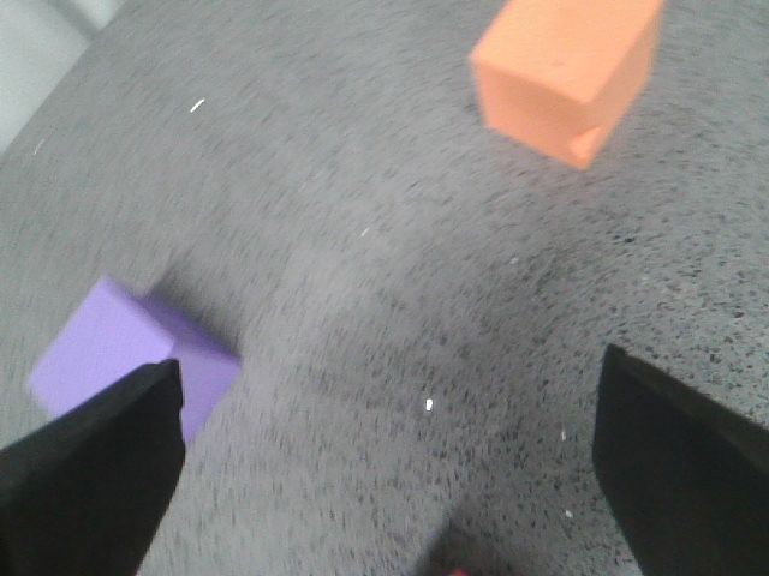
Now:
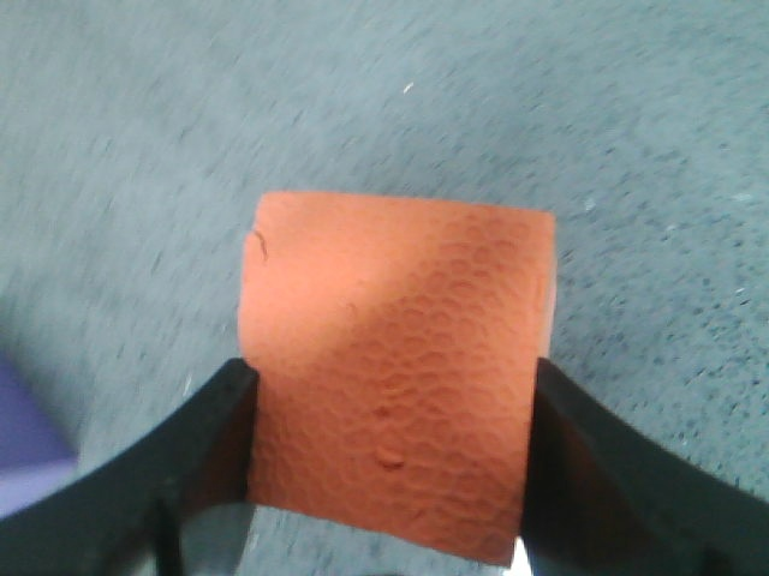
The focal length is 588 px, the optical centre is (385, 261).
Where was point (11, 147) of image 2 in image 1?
[155, 188]
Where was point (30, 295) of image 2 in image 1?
[189, 272]
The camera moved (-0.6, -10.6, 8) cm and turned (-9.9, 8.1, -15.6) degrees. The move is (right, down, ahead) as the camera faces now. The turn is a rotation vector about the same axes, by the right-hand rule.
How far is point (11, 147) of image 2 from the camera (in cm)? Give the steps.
In image 1: (155, 188)
Lens distortion: small
Without the rotation = (155, 188) rotated by (9.9, -8.1, 15.6) degrees = (87, -6)
Disparity in y = -6 - 147 = -153 px
Pixels from centre = -6 - 261 = -267 px
Depth = (focal length * move down - pixels from centre * move ahead) / disparity = (588 * (-10.6) - (-267) * 8) / (-153) = (-6232.8 - (-2136)) / (-153) = -4096.8 / (-153) = 26.8 cm
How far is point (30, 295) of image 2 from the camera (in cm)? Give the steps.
In image 1: (189, 272)
Lens distortion: small
Without the rotation = (189, 272) rotated by (9.9, -8.1, 15.6) degrees = (106, 99)
Disparity in y = 99 - 295 = -196 px
Pixels from centre = 99 - 261 = -162 px
Depth = (focal length * move down - pixels from centre * move ahead) / disparity = (588 * (-10.6) - (-162) * 8) / (-196) = (-6232.8 - (-1296)) / (-196) = -4936.8 / (-196) = 25.2 cm
